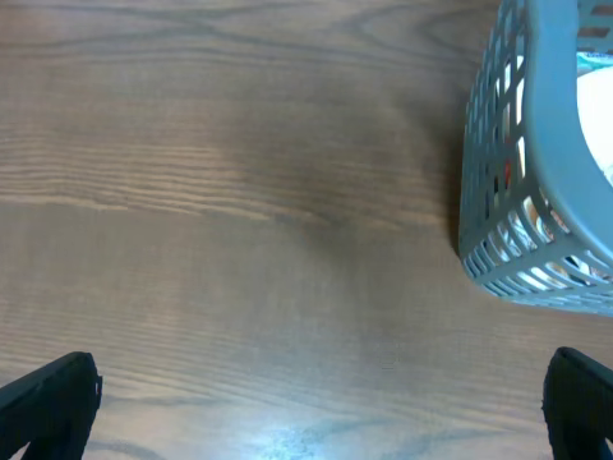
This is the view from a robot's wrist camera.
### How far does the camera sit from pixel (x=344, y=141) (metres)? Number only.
0.461

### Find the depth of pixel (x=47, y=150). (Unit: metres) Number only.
0.477

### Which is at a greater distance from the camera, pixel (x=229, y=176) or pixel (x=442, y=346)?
pixel (x=229, y=176)

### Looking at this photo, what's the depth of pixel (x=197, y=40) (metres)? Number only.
0.512

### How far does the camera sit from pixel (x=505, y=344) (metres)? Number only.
0.391

